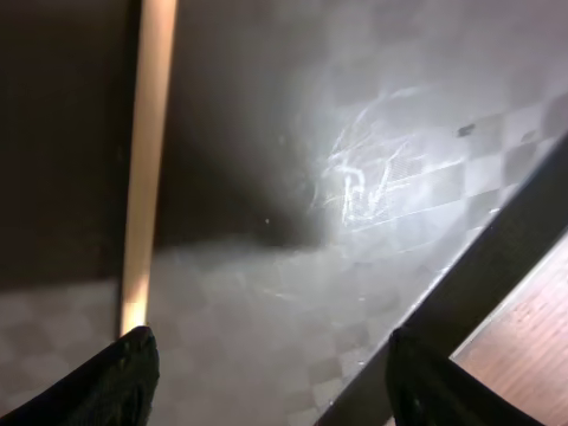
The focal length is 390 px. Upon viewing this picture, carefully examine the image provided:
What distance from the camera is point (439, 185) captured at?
0.121m

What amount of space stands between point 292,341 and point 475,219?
0.074m

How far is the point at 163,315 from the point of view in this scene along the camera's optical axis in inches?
4.75

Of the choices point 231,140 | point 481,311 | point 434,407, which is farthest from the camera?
point 481,311

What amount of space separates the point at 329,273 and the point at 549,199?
0.257 ft

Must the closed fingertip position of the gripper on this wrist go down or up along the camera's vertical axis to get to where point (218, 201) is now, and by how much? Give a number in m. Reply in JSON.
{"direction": "up", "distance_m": 0.037}

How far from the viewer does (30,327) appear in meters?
0.113

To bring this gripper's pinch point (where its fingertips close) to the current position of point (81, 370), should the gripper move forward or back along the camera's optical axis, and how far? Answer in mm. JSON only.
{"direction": "back", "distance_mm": 25}

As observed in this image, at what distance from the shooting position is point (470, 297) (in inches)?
5.63

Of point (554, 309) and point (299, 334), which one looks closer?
point (299, 334)

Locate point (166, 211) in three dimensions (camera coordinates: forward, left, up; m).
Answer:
(0.108, 0.033, 0.000)

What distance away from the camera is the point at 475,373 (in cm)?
16.3

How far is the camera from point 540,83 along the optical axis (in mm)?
113

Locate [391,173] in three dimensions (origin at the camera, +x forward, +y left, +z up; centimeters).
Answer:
(11.6, -3.2, 1.2)

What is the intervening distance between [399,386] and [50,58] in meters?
0.109

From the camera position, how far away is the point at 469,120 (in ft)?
0.373

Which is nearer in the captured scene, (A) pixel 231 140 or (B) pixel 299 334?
(A) pixel 231 140

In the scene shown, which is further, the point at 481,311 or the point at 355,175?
the point at 481,311

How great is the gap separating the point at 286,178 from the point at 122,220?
0.048 metres

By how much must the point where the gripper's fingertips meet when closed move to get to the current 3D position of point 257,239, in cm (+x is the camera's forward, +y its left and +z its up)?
(2.1, 0.3, 2.6)

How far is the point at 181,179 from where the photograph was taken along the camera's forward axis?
105mm

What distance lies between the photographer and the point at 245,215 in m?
0.112

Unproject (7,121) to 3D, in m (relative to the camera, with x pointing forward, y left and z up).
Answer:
(0.090, 0.067, 0.022)

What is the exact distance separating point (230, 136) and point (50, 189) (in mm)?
50

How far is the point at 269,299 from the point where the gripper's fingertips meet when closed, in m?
0.031

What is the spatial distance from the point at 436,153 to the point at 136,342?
9.7cm

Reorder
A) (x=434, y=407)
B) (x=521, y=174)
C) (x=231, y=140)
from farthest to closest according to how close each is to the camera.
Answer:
(x=521, y=174) > (x=231, y=140) > (x=434, y=407)
